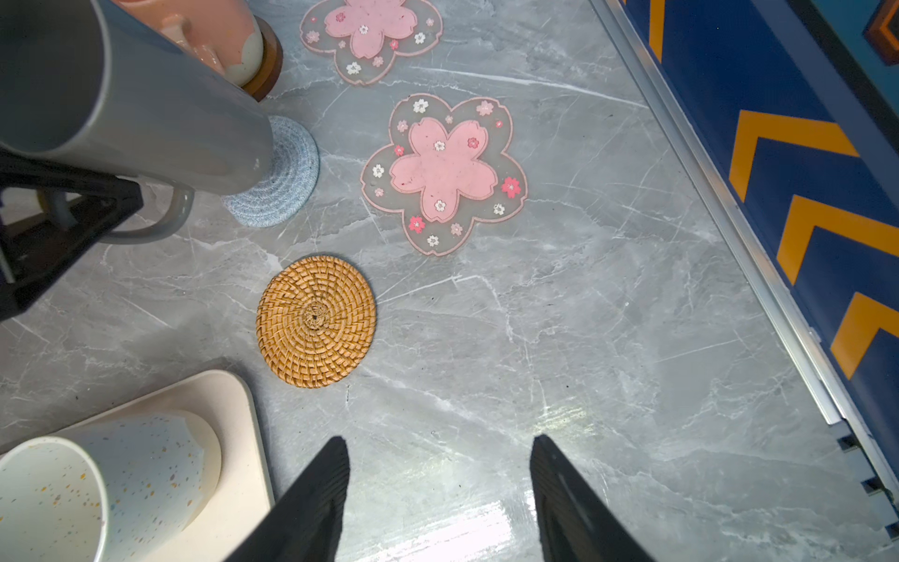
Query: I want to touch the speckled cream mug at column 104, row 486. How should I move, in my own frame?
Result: Travel 0.184 m to the left, 0.091 m down and 0.047 m forward.
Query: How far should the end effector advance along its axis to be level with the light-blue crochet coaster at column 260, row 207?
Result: Roughly 0.236 m.
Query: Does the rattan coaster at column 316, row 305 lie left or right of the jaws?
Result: Left, I think.
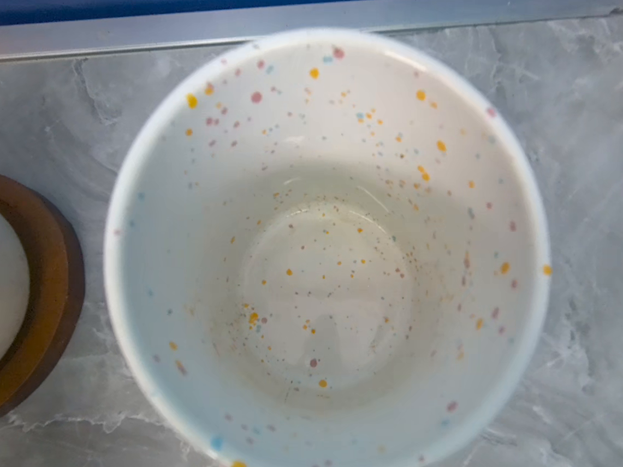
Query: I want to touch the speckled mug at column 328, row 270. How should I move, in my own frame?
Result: Travel 0.002 m to the right, 0.008 m up and 0.079 m forward.
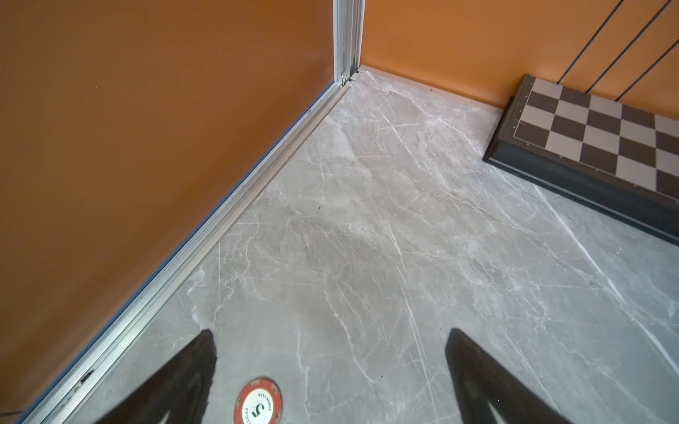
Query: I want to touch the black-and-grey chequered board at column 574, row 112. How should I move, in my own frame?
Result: Travel 0.330 m to the right, 0.052 m up and 0.272 m forward.
